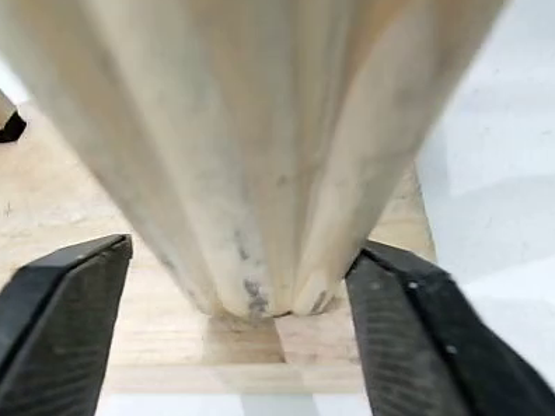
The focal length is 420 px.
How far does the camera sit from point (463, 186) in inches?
6.28

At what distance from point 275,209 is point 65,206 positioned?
12.4 cm

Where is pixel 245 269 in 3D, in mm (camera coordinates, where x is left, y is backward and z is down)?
(7, -85, 13)

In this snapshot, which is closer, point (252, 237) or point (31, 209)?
point (252, 237)

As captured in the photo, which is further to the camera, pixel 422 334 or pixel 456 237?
pixel 456 237

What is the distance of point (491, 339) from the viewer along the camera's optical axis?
62 mm

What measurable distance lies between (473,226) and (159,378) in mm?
114

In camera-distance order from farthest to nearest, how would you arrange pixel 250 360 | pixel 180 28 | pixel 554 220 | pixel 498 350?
pixel 554 220, pixel 250 360, pixel 498 350, pixel 180 28

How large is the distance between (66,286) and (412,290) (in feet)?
0.184

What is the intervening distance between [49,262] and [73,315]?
0.012m

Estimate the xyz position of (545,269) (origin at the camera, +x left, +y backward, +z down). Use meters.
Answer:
(-0.082, -0.137, 0.019)

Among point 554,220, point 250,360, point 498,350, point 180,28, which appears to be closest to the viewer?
point 180,28

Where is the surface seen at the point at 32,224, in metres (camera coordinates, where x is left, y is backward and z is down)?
(0.093, -0.154, 0.006)

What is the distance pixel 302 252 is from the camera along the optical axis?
0.267 ft

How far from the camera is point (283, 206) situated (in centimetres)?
6.5

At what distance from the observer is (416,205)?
0.131m

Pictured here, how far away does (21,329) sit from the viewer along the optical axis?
0.188ft

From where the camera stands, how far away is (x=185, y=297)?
0.355 ft

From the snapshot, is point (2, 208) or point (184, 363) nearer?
point (184, 363)

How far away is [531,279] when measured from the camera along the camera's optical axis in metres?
0.135

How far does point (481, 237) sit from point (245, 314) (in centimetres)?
8.7

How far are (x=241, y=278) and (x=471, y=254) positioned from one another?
3.52 inches

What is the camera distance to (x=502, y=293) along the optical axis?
135 mm
